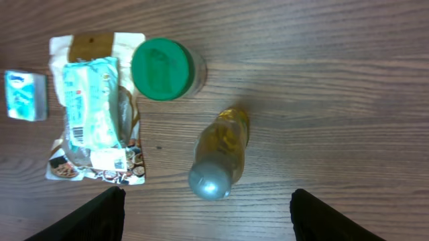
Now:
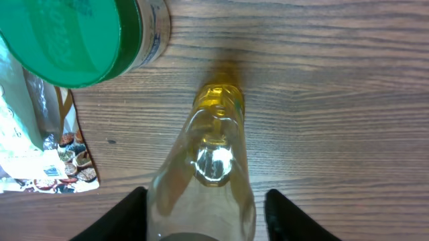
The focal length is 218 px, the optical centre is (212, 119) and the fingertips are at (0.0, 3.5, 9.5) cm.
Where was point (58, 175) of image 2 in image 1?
[122, 167]
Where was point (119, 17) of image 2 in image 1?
[188, 68]
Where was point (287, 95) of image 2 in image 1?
[277, 118]
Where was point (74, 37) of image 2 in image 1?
[165, 76]
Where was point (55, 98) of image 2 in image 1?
[131, 114]
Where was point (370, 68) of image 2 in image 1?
[328, 101]
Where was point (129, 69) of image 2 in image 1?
[184, 95]
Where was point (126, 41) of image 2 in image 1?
[189, 78]
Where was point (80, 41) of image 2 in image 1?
[167, 78]
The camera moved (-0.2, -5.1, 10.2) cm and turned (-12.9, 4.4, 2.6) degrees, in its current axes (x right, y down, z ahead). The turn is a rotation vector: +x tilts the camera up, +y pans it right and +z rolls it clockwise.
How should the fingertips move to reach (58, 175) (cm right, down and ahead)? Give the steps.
Match in image 1: (122, 167)
Lens distortion: small
With the camera's turn undone = (122, 167) rotated by (12.9, -4.4, -2.6) degrees = (106, 122)
Parallax in y = 122 - 175 = -53 px
Pixels from centre = 122 - 119 = 3 px
Depth = (focal length * move down - pixels from centre * move ahead) / parallax = (218 * (-5.1) - 3 * 10.2) / (-53) = (-1111.8 - 30.6) / (-53) = -1142.4 / (-53) = 21.6 cm
Right of the camera ~ -15.5 cm
Down from the camera ~ 5.6 cm
From the fingertips = (right, down, depth) - fingertips = (-15.5, 5.6, 21.6) - (0.0, 3.5, 9.5) = (-15.5, 2.1, 12.1) cm
Between the fingers? no
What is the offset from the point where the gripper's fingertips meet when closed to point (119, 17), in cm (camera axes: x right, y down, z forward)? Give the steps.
Match in image 1: (188, 68)
Lens distortion: small
With the camera's turn undone = (188, 68) rotated by (12.9, -4.4, -2.6) degrees = (164, 13)
Parallax in x = 164 - 119 = 45 px
Pixels from centre = 164 - 212 = -48 px
Depth = (focal length * move right - pixels from centre * move ahead) / parallax = (218 * (-0.2) - (-48) * 10.2) / 45 = (-43.6 - (-489.6)) / 45 = 446 / 45 = 9.9 cm
Right of the camera = (x - centre x) * depth / focal length = (119 - 212) * 9.9 / 218 = -4.2 cm
Down from the camera = (y - centre y) * depth / focal length = (17 - 119) * 9.9 / 218 = -4.6 cm
From the fingertips = (right, down, depth) - fingertips = (-4.2, -4.6, 9.9) - (0.0, 3.5, 9.5) = (-4.2, -8.1, 0.4) cm
Between the fingers? no
